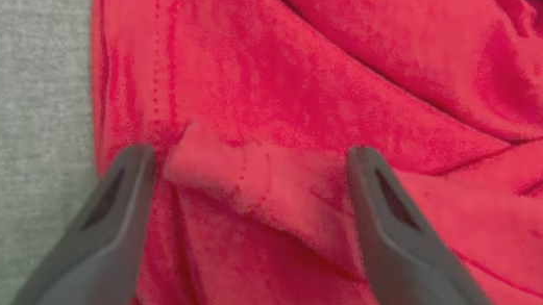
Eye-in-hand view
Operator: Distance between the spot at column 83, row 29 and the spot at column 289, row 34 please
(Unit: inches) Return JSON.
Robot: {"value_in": 1.9}
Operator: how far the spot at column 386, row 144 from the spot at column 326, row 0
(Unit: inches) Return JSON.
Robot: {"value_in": 1.5}
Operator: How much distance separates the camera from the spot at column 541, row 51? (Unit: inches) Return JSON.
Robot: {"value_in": 5.5}
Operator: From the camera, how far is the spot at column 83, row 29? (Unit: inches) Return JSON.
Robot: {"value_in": 4.6}
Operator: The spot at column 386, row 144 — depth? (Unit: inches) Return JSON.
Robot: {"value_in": 5.2}
